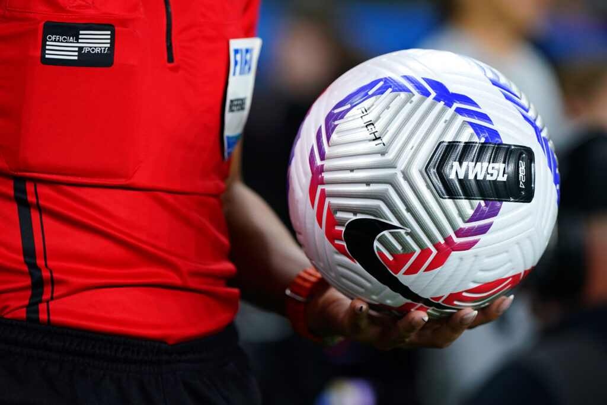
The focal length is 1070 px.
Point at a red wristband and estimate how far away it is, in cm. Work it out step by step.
Position in the image: (302, 299)
Edge pixels: (299, 334), (307, 268)
Size in pixels = √((307 - 299)² + (334 - 268)²) = 66 px
Physical size ≈ 6.2 cm
Distance from the camera = focal length · physical size / size in pixels = 1070 · 6.2 / 66 = 100.5 cm
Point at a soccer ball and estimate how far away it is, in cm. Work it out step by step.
Position in the image: (422, 184)
Edge pixels: (291, 155), (555, 211)
Size in pixels = √((555 - 291)² + (211 - 155)²) = 270 px
Physical size ≈ 21.3 cm
Distance from the camera = focal length · physical size / size in pixels = 1070 · 21.3 / 270 = 84.4 cm
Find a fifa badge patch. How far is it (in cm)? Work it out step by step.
Position in the image: (239, 89)
Edge pixels: (226, 159), (247, 39)
Size in pixels = √((247 - 226)² + (159 - 39)²) = 122 px
Physical size ≈ 10.6 cm
Distance from the camera = focal length · physical size / size in pixels = 1070 · 10.6 / 122 = 93.0 cm
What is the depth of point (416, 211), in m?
0.821
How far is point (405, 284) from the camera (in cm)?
85.1
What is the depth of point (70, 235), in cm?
83.2
